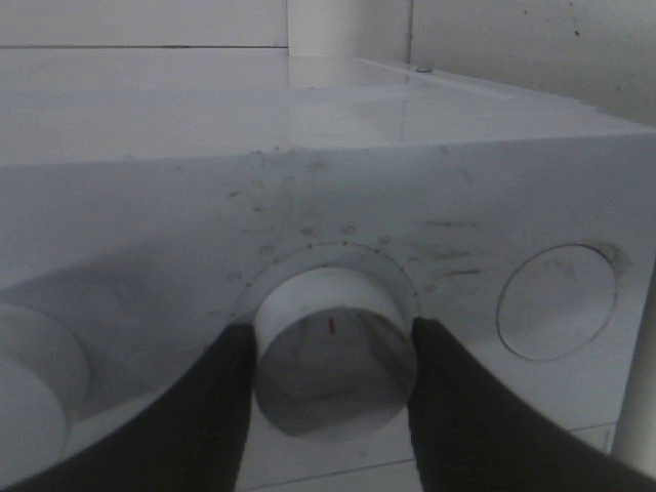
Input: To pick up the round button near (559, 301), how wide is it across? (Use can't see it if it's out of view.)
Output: It measures about 35 millimeters.
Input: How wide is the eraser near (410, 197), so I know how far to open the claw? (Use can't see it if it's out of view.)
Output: can't see it
